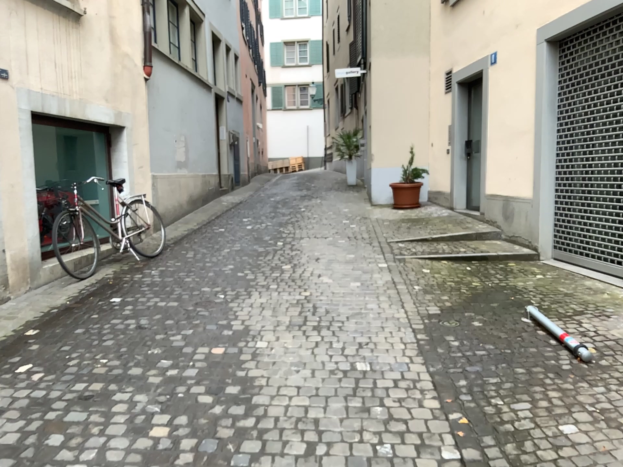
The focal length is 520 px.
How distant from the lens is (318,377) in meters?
3.02

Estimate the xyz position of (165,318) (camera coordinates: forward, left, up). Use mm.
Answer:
(4000, 1082, -653)

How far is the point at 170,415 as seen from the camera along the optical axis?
103 inches

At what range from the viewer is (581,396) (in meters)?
2.66

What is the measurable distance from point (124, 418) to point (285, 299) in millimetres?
1996

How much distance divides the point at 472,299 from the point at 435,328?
832 mm

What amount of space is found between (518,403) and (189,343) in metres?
2.07

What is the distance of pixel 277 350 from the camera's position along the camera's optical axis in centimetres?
340

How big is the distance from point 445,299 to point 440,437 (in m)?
2.11

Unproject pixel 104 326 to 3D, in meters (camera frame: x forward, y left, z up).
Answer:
(3.87, 1.50, -0.69)

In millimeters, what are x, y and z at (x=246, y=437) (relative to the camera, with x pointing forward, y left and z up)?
(2443, 284, -958)

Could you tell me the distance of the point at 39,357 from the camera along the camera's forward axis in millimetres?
3334

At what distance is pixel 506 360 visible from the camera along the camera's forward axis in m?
3.14

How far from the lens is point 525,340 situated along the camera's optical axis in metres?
3.41

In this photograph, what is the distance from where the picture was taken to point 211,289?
187 inches

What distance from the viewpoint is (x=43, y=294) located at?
471 cm

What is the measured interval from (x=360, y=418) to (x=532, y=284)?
2899 millimetres
